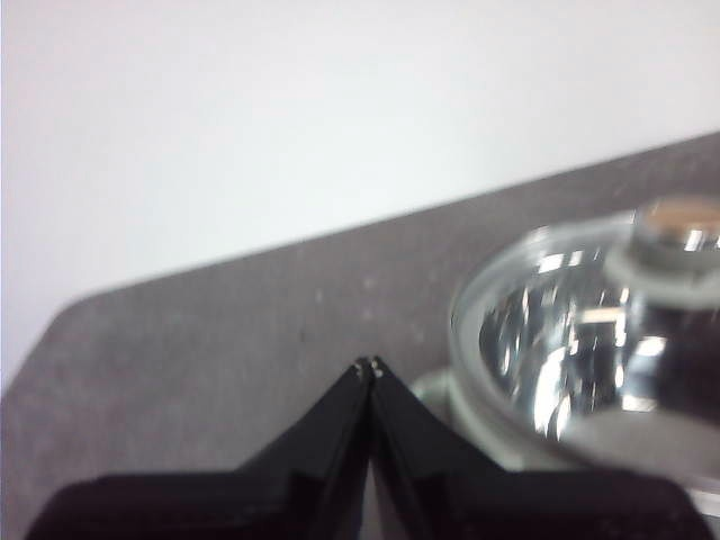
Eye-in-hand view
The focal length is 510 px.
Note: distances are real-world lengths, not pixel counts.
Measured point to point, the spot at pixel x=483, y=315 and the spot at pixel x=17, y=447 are 18.5 inches apart.
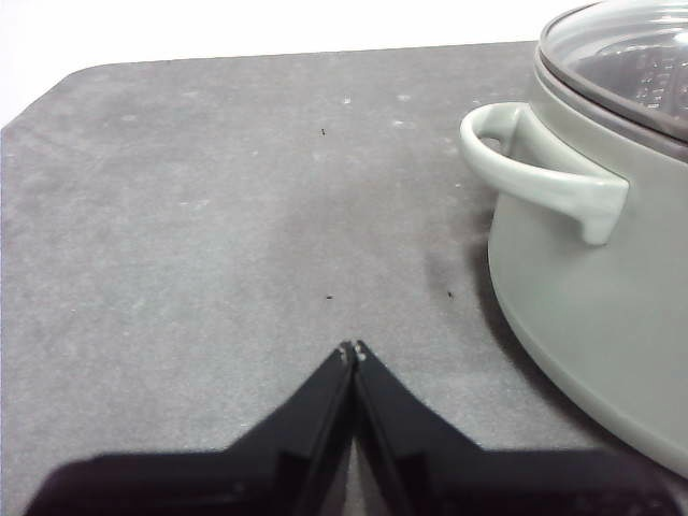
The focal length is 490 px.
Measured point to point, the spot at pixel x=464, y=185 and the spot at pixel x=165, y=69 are 19.4 inches apart.
